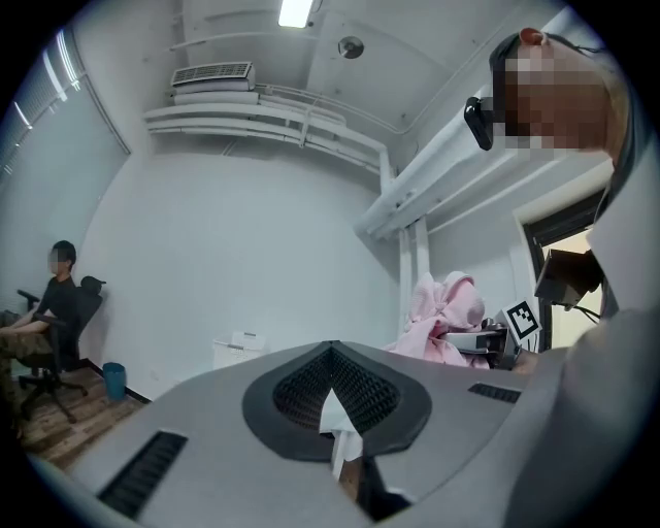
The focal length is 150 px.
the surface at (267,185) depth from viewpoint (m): 0.75
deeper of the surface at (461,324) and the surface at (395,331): surface at (395,331)
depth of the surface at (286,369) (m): 0.07
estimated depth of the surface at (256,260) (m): 0.69
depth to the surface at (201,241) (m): 0.65
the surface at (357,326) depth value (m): 0.73
